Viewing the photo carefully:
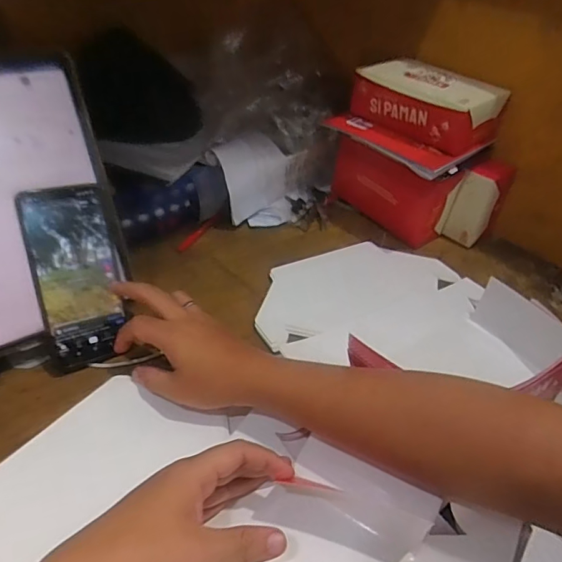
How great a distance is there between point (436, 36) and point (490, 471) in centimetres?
64.1

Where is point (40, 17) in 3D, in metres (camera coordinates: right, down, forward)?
(-0.426, -0.467, 0.849)

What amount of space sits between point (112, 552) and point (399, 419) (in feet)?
0.672

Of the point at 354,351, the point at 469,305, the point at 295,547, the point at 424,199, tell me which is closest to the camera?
the point at 295,547

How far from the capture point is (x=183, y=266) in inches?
24.77

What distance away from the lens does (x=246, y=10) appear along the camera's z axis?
0.856m

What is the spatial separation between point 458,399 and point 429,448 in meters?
0.042

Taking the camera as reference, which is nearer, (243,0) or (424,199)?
(424,199)

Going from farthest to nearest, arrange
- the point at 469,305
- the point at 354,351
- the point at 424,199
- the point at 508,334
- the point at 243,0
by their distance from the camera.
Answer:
the point at 243,0
the point at 424,199
the point at 469,305
the point at 508,334
the point at 354,351

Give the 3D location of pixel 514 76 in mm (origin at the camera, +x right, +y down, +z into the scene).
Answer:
(324, -283, 665)

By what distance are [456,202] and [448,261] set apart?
0.086m

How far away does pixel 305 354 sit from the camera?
0.510 m

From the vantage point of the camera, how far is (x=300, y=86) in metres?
0.696

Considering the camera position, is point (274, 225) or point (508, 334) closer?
point (508, 334)

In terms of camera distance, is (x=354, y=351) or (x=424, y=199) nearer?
(x=354, y=351)

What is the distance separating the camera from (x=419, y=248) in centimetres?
68.7

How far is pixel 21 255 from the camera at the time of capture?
18.04 inches

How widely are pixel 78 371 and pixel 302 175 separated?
460 millimetres

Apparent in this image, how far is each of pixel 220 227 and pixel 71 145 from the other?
258mm

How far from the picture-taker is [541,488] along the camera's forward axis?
28.8 cm

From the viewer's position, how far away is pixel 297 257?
67.7 centimetres

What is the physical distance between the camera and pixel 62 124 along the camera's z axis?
45.7cm

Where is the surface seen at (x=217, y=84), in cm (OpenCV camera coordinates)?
(-9.9, -30.7, 74.9)
